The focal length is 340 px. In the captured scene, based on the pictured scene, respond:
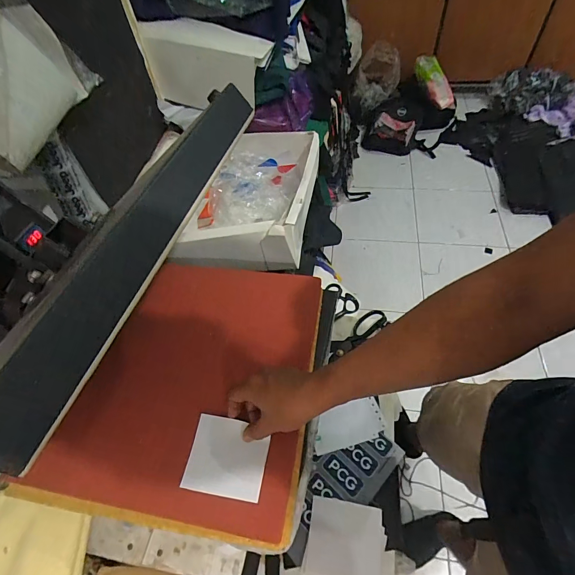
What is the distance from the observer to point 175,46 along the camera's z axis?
816 mm

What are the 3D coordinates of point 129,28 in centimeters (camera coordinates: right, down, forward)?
(-35.7, -58.5, 77.2)

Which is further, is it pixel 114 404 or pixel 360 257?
pixel 360 257

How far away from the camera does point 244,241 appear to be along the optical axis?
673mm

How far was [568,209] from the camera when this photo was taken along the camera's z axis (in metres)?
1.658

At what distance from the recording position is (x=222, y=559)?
0.490 meters

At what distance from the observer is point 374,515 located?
0.502m

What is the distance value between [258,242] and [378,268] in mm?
968

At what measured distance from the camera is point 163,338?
1.812ft

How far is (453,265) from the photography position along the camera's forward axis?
151.9cm

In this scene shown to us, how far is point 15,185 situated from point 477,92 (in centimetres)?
249.4

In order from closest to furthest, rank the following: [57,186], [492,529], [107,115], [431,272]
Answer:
[492,529] → [57,186] → [107,115] → [431,272]

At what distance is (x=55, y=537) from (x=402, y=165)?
78.42 inches

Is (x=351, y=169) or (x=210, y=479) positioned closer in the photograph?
(x=210, y=479)

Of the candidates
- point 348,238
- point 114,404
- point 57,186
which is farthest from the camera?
point 348,238

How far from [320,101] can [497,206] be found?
1.161 m

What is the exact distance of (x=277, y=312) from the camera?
23.40 inches

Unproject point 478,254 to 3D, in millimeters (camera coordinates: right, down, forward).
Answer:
(859, -150, 1529)

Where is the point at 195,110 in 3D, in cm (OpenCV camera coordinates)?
(-24.2, -46.8, 90.0)

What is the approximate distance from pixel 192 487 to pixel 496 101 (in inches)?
104.32

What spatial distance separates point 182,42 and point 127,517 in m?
0.949

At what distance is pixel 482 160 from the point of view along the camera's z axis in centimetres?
193.1

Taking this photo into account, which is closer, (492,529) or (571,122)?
(492,529)
